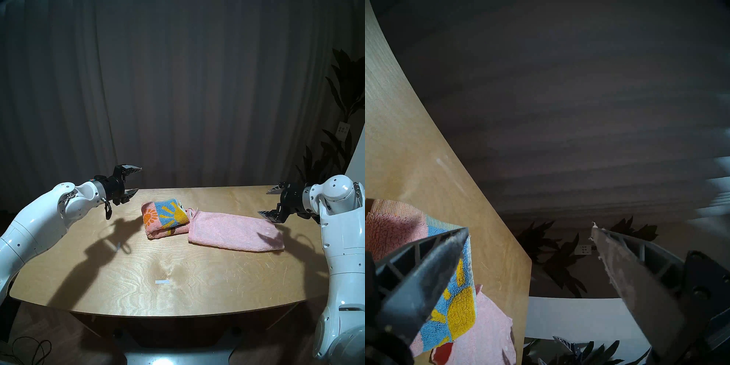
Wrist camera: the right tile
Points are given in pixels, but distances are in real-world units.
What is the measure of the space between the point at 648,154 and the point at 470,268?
3.407ft

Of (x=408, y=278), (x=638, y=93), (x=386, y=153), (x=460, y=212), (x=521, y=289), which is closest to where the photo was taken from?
(x=408, y=278)

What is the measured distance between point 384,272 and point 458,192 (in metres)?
0.316

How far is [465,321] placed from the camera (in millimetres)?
217

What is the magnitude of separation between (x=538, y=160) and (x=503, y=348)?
851 millimetres

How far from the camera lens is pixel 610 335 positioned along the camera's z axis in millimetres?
753

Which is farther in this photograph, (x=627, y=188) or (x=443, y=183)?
(x=627, y=188)

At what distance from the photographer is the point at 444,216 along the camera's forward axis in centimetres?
29.4

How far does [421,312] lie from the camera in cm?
5.3

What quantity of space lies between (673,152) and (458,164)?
3.641 ft

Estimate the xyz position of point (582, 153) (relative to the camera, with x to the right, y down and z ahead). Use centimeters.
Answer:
(19.2, -16.0, 98.6)

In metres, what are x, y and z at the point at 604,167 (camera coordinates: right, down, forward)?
(0.336, -0.087, 1.063)

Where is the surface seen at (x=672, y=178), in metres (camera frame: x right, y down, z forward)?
(0.816, -0.026, 1.129)

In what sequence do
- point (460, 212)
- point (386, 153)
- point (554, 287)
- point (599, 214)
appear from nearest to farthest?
point (386, 153) → point (460, 212) → point (554, 287) → point (599, 214)

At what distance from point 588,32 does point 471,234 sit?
75.1cm

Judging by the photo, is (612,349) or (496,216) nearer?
(496,216)

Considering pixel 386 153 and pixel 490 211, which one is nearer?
pixel 386 153

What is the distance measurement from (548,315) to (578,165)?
0.825 m

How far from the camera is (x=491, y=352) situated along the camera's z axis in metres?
0.363

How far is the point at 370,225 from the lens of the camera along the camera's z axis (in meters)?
0.139

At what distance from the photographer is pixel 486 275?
0.415m

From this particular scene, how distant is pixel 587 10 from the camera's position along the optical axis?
0.515 m

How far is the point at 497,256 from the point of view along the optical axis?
1.590 feet
